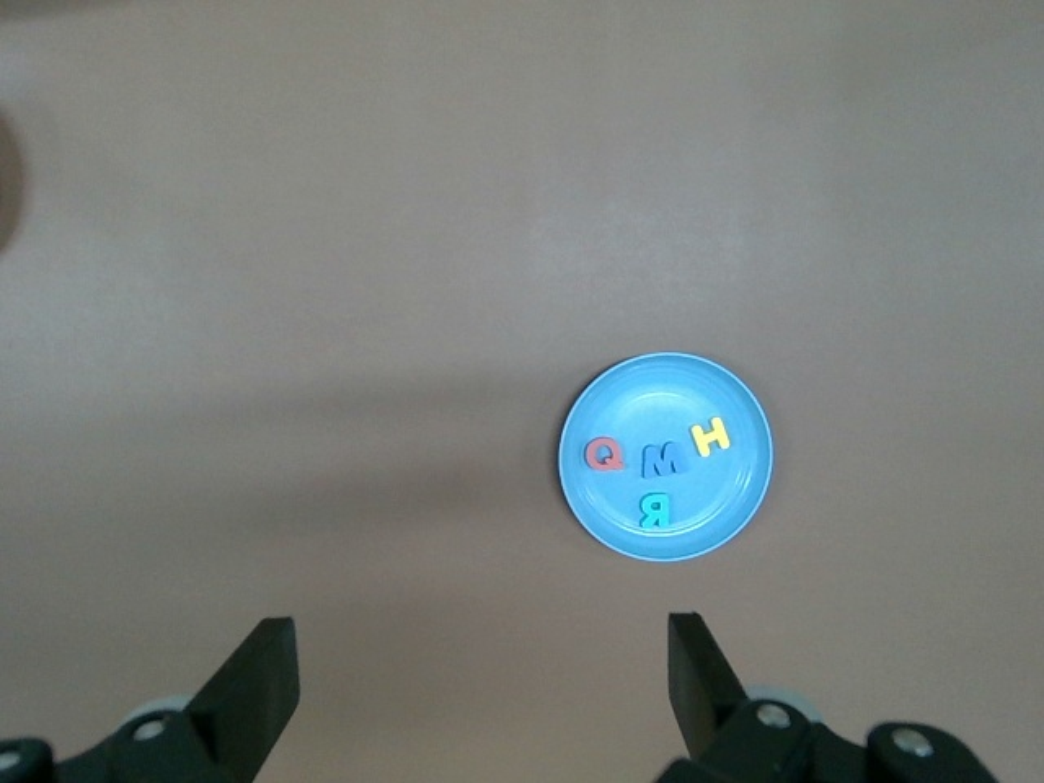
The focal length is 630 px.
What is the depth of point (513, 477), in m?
0.611
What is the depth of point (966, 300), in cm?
58.2
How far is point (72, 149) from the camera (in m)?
0.582
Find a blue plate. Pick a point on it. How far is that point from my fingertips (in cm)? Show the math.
Where the fingertips would meet: pixel (484, 623), depth ≈ 16.4 cm
Blue plate: pixel (664, 449), depth ≈ 59.8 cm
Forward = object depth − fingertip depth = 59.8 − 16.4 = 43.4 cm
Right of the fingertips ≈ 14.2 cm
Down from the fingertips ≈ -0.7 cm
Straight-line distance = √(forward² + right² + down²) = √(43.4² + 14.2² + (-0.7)²) = 45.7 cm
